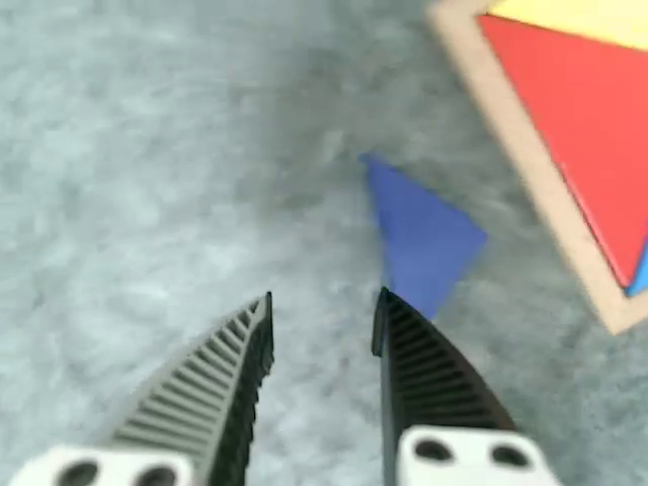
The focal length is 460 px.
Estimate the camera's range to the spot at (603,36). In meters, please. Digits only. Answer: 0.131
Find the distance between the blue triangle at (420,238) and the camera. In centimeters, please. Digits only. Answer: 15.6
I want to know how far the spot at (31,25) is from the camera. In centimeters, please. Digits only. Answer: 14.7
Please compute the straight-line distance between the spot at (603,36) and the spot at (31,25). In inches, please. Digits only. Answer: 6.8
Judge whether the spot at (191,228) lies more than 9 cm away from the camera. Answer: Yes
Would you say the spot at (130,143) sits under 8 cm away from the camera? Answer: No
